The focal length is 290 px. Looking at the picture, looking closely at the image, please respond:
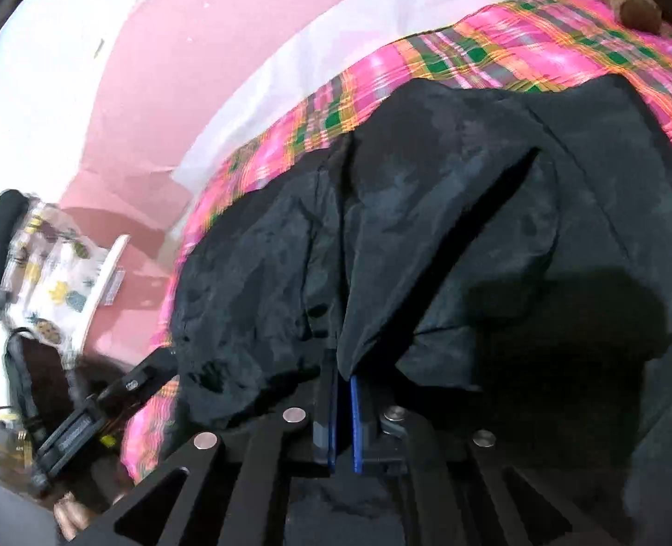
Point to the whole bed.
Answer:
[504, 45]

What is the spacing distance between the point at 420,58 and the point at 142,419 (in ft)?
2.757

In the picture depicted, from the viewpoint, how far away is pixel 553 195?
89 millimetres

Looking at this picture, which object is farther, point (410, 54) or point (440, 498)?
point (410, 54)

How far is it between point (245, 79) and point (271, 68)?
0.079 metres

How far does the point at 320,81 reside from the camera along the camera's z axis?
0.588 meters

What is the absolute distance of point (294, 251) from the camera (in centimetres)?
16.2

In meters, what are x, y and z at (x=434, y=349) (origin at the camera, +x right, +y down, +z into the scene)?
(0.039, 0.030, 0.107)

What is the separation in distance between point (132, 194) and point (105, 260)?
0.438 meters

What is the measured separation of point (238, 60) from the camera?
537mm

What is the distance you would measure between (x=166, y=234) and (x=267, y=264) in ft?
4.214

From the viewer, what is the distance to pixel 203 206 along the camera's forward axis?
705 mm

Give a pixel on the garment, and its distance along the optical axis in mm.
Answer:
(481,217), 101 mm

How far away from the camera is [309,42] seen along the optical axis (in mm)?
498

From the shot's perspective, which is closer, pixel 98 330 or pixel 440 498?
pixel 440 498

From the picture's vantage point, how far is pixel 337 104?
0.472 meters

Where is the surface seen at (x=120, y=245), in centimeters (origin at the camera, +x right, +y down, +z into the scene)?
(-64.7, -9.0, 67.8)

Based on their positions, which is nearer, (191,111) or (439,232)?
(439,232)

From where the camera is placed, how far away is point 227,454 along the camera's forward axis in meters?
0.065
